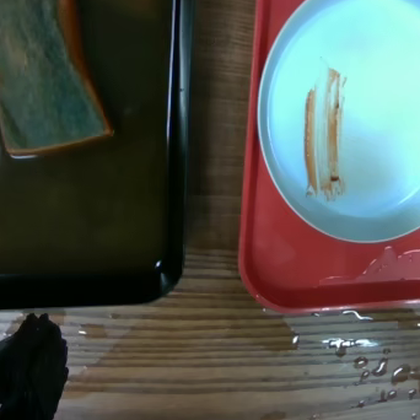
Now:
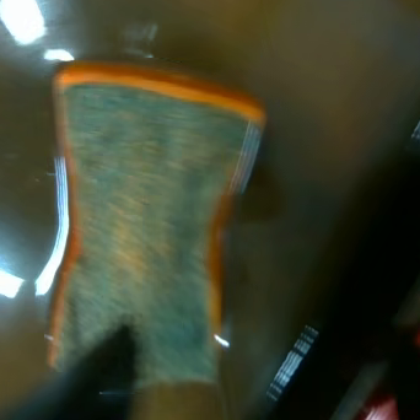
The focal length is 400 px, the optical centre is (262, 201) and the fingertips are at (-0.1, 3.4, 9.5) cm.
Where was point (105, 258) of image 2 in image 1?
[9, 67]
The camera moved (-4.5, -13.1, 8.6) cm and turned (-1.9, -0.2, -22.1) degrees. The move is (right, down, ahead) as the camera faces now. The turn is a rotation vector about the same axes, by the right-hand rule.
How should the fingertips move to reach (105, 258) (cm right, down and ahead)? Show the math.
In image 1: (9, 67)
Lens distortion: small
Without the rotation = (9, 67) rotated by (1.9, 0.2, 22.1) degrees = (79, -34)
Parallax in y = -34 - 258 = -292 px
Pixels from centre = -34 - 201 = -235 px
Depth = (focal length * move down - pixels from centre * move ahead) / parallax = (400 * (-13.1) - (-235) * 8.6) / (-292) = (-5240 - (-2021)) / (-292) = -3219 / (-292) = 11.0 cm
Right of the camera = (x - centre x) * depth / focal length = (105 - 262) * 11.0 / 400 = -4.3 cm
Down from the camera = (y - centre y) * depth / focal length = (258 - 201) * 11.0 / 400 = 1.6 cm
From the fingertips = (right, down, depth) - fingertips = (-4.3, 1.6, 11.0) - (-0.1, 3.4, 9.5) = (-4.2, -1.8, 1.5) cm
If I closed now, would that point be between the fingertips? no
